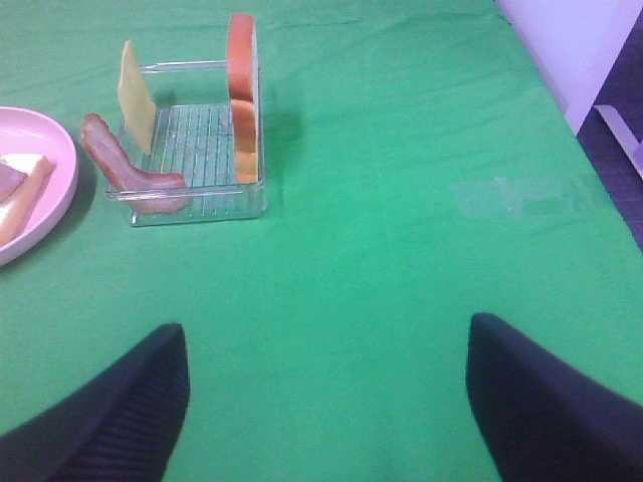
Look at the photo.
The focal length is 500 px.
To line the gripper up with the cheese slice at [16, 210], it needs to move 26cm left.
